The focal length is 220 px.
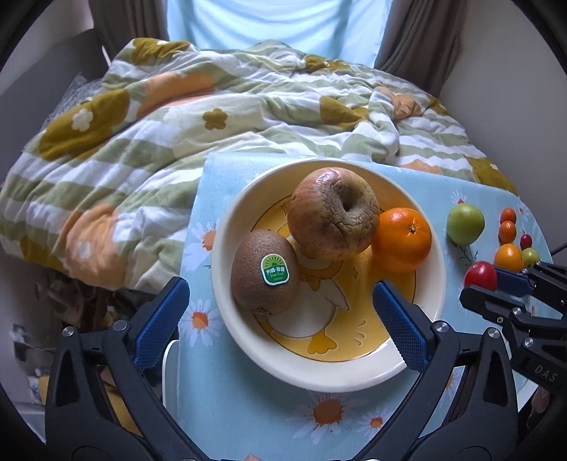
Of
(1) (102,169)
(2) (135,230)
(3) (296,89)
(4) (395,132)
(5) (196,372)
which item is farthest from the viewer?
(3) (296,89)

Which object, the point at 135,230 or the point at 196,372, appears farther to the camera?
the point at 135,230

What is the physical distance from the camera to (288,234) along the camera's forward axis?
0.19 meters

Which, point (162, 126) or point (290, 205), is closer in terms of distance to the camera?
point (290, 205)

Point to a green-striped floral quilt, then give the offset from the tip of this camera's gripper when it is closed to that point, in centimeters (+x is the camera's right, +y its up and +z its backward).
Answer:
[177, 124], offset (-26.8, 27.2, -34.6)

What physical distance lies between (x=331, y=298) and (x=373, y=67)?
1513 millimetres

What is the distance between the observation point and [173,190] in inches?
15.09

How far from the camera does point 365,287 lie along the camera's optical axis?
17.3 centimetres

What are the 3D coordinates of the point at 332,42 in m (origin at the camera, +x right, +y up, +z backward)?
(0.309, 1.077, -1.005)

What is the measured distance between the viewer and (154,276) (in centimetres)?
33.9

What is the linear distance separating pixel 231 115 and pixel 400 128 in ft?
1.91

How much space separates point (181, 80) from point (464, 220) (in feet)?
2.43

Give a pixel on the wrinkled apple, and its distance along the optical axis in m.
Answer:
[332, 213], 0.137 m

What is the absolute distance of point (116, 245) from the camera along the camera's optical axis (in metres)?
0.35

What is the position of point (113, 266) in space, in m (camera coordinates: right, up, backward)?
(-0.356, -0.105, -0.351)

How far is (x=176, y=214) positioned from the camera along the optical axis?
1.199 ft

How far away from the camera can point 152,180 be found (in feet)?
1.47

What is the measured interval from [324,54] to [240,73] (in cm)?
80.4

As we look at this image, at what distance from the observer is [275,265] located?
140mm
